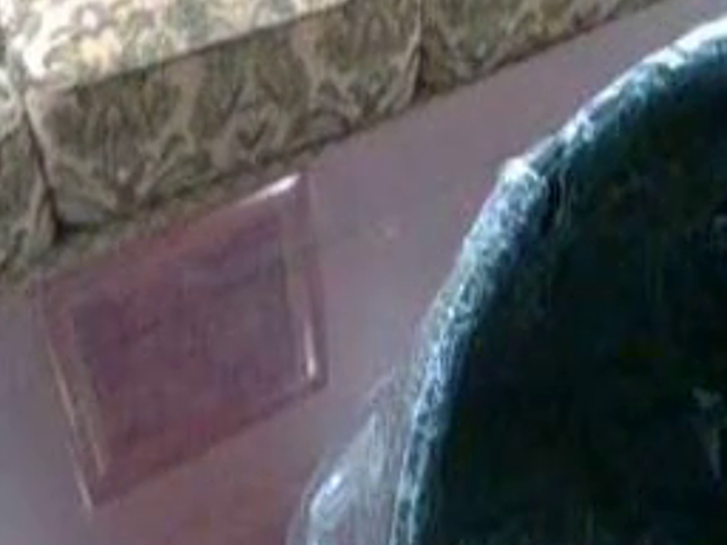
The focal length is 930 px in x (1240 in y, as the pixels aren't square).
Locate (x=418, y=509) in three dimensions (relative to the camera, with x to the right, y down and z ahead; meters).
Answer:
(0.011, 0.037, 0.191)

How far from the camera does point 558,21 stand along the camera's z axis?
4.693 ft

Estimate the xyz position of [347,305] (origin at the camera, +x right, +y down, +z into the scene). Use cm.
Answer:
(-1.5, 2.1, 79.2)

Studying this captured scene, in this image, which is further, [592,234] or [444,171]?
[444,171]

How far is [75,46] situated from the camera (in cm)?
119.7

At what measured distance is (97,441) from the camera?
2.354ft

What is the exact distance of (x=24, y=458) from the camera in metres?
0.710

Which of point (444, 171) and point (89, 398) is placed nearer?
point (89, 398)

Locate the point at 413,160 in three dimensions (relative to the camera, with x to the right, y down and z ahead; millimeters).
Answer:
(47, -82, 914)

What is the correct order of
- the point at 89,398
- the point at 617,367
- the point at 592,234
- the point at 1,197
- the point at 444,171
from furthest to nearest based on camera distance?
the point at 1,197
the point at 444,171
the point at 89,398
the point at 617,367
the point at 592,234

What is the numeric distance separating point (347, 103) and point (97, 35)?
35.8cm

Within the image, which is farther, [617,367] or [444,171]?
[444,171]

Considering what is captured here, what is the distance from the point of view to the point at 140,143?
4.010ft

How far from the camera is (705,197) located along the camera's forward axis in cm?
27.2

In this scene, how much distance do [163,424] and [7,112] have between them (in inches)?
23.08

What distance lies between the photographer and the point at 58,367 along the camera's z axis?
0.774m

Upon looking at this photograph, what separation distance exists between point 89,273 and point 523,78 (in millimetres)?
472

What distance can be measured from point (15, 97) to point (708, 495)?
1.056 m

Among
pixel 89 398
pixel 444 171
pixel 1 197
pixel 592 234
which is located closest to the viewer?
pixel 592 234

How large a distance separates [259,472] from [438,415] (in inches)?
20.00

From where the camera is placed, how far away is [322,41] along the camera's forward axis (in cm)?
127.9

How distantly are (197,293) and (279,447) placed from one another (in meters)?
0.165

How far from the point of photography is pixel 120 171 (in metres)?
1.226
